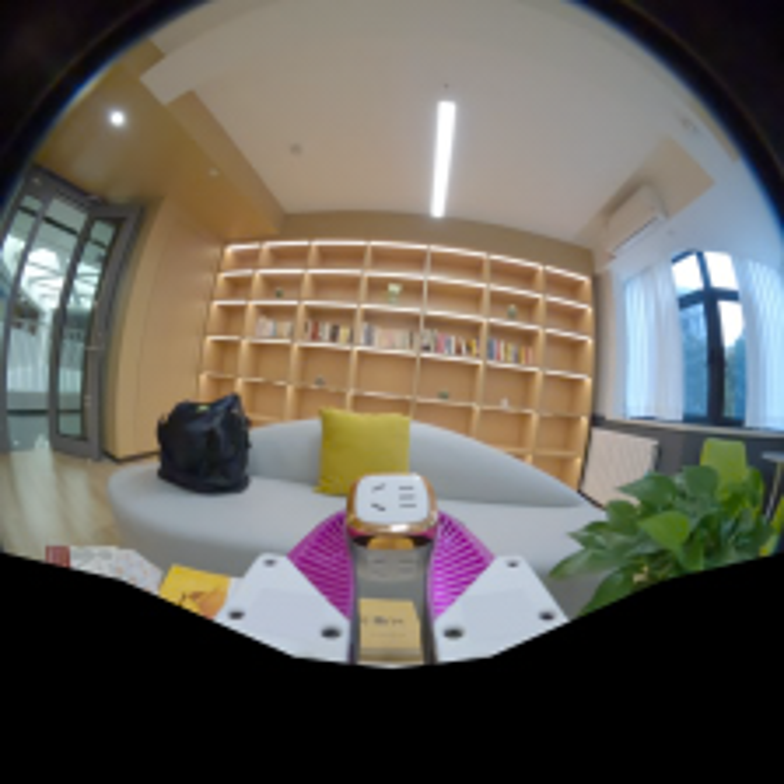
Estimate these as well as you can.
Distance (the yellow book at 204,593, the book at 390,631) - 31.1 centimeters
